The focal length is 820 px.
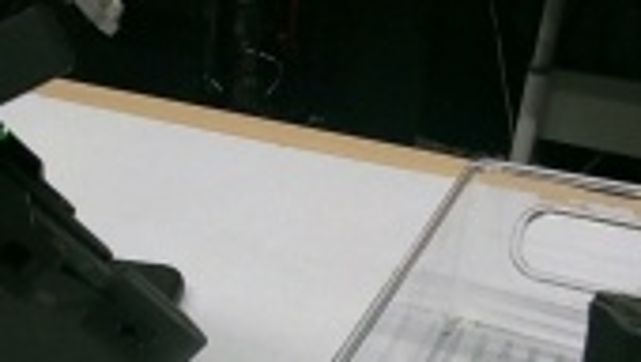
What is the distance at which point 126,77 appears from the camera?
178.5cm

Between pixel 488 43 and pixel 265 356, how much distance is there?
5.667 feet

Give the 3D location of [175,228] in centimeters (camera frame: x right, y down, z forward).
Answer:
(-7.7, 2.5, 42.9)

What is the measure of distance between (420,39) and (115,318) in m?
1.596

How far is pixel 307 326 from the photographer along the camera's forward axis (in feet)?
1.156

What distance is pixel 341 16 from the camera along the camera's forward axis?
2034mm

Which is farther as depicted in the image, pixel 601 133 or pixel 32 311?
pixel 601 133

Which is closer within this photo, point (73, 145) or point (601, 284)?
point (601, 284)

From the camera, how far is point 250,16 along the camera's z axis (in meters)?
2.110

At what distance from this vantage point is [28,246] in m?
0.222

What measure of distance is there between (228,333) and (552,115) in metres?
1.537

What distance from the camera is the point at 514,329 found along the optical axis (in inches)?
14.06

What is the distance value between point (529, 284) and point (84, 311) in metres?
0.188

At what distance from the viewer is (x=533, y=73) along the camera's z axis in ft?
5.705

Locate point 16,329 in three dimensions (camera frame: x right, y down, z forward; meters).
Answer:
(-0.121, 0.059, 0.310)

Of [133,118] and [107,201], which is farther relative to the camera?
[133,118]

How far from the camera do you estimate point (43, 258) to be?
0.730 ft

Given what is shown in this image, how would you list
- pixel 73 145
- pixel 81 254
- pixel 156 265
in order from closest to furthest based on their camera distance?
1. pixel 81 254
2. pixel 156 265
3. pixel 73 145

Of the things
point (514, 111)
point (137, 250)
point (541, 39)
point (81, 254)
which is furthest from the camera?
point (514, 111)

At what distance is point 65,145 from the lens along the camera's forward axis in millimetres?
528

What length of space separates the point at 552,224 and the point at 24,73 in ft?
1.048

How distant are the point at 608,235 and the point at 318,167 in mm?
168

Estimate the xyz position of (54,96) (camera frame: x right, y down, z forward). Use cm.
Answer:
(-22.2, -7.2, 67.2)
